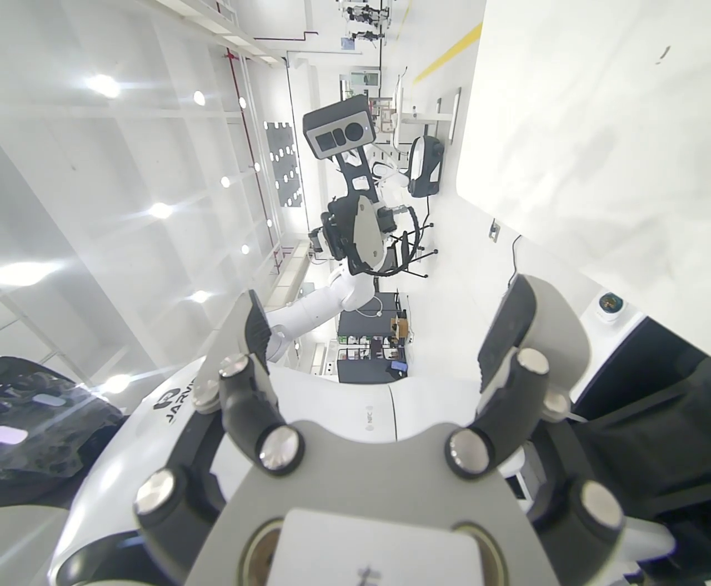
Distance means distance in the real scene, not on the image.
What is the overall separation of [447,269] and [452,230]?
1.482ft

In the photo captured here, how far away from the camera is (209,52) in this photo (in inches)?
219.47

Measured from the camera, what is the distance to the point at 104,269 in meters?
3.58

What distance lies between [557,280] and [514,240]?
1.424 ft

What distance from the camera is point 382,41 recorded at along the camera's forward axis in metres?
5.53

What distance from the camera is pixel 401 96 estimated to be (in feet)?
7.70

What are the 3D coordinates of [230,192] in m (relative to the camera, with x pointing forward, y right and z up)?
(5.970, -3.537, 1.958)

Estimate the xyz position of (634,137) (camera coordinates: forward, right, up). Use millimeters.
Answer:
(242, 251, 133)

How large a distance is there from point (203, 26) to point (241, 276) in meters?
5.29

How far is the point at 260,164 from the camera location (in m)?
6.94

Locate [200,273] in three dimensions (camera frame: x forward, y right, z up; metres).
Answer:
(5.028, -3.600, 0.008)

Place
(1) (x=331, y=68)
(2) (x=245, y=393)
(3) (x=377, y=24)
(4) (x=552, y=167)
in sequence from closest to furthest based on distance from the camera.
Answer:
(2) (x=245, y=393) < (4) (x=552, y=167) < (3) (x=377, y=24) < (1) (x=331, y=68)

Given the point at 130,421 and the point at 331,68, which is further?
the point at 331,68

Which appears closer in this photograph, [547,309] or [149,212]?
[547,309]

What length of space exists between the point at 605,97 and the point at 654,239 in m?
0.17

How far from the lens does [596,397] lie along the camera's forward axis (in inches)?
24.17

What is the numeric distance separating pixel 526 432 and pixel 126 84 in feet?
21.47

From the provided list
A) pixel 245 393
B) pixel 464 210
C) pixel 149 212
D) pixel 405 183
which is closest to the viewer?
pixel 245 393

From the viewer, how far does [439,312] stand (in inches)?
119.74

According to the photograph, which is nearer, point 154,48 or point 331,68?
point 154,48

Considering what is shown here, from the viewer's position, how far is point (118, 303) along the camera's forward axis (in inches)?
146.12

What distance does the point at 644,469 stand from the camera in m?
0.48
